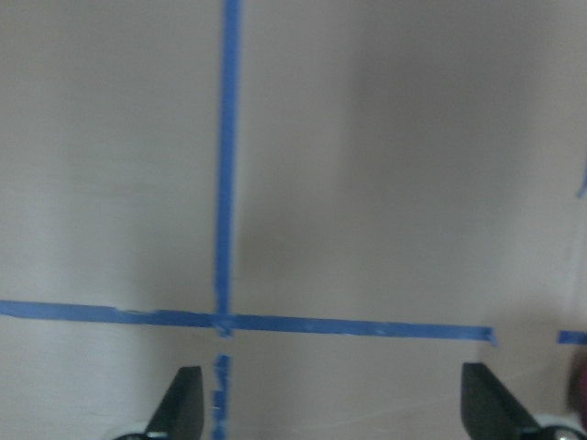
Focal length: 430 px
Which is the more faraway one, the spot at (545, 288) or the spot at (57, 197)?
the spot at (545, 288)
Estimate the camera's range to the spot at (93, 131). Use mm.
253 mm
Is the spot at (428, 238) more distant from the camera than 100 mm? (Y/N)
Y
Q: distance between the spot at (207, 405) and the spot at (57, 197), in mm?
163 mm
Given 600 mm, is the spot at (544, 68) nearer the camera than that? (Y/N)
Y
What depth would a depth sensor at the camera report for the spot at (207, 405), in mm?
282 mm
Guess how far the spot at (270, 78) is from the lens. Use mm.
262 mm
